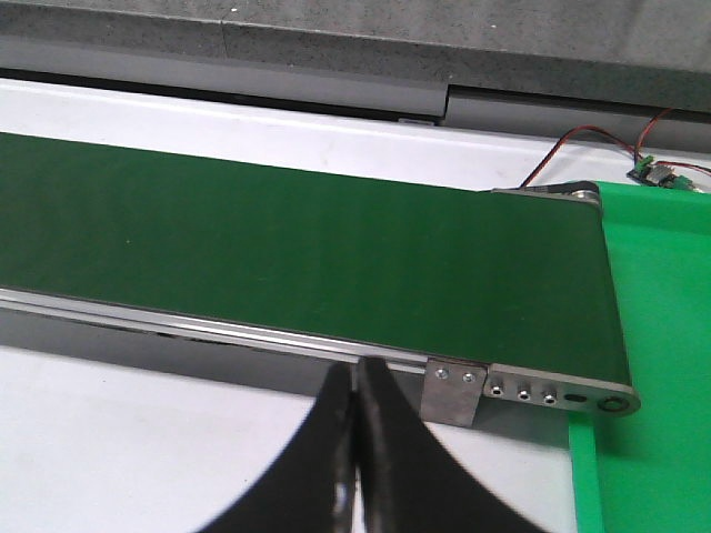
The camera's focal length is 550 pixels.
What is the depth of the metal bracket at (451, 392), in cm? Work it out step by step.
Actual size ≈ 3.2 cm
Edge pixels: (424, 389), (478, 396)
Size in pixels = √((478 − 424)² + (396 − 389)²) = 54 px
Depth = focal length × actual size ÷ size in pixels = 550 × 3.2 ÷ 54 = 32.6 cm
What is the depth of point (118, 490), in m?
0.32
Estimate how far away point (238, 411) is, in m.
0.36
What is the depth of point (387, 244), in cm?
36.5
